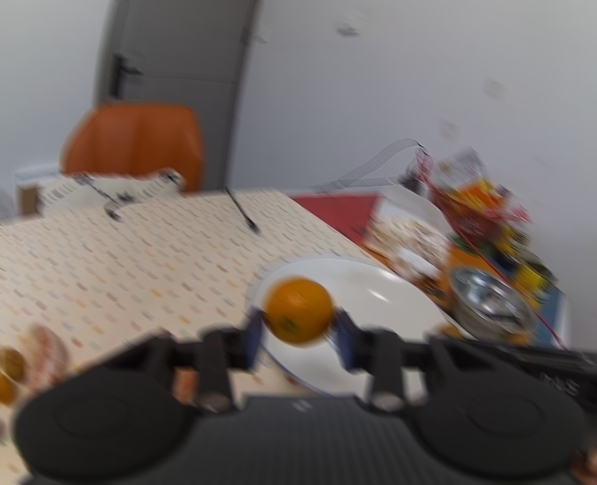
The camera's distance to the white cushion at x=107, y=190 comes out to 70 centimeters.
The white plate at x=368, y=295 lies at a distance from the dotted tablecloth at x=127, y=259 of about 31 centimeters.
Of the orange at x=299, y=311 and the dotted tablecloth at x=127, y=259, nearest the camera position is the orange.
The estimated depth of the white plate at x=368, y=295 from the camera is 34 centimeters.
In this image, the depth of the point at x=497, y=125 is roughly 64 centimeters.
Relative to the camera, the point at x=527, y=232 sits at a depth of 63 centimeters.
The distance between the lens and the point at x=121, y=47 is 109 centimeters.
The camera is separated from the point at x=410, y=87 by 84 centimeters.
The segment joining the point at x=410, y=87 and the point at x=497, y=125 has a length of 33 centimeters.
